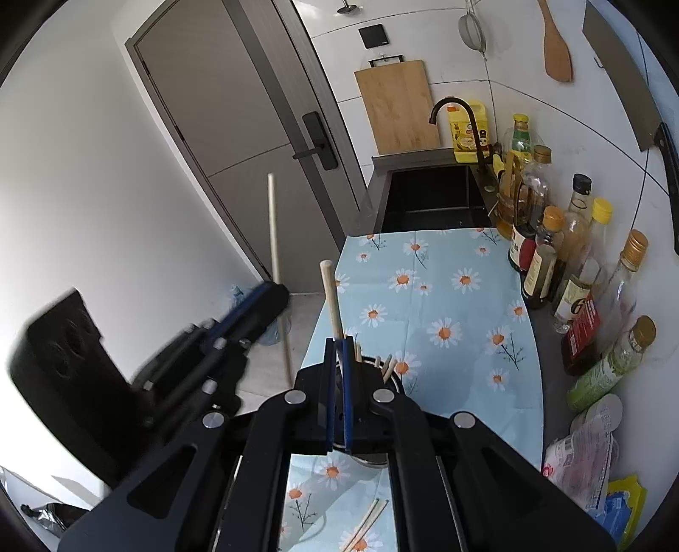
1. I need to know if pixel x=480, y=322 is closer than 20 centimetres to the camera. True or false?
false
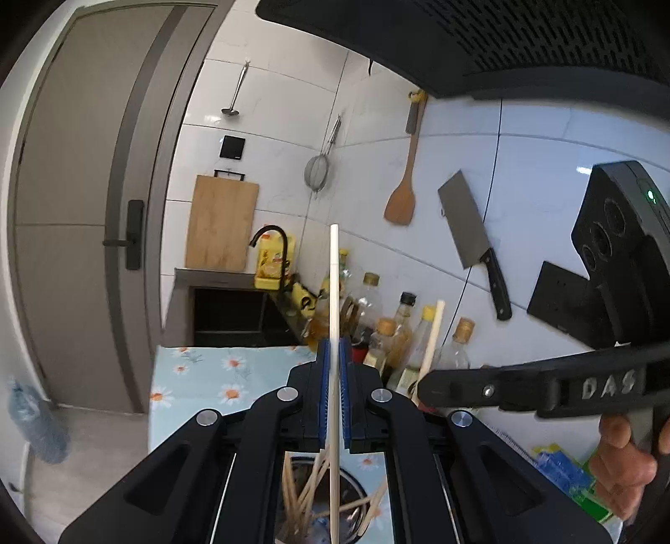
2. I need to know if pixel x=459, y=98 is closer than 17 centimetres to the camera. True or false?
false
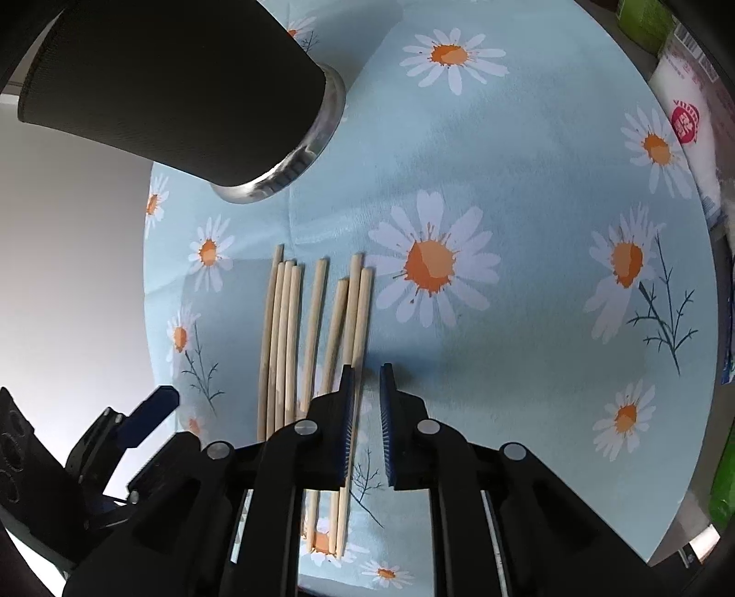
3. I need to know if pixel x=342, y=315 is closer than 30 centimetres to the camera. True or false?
true
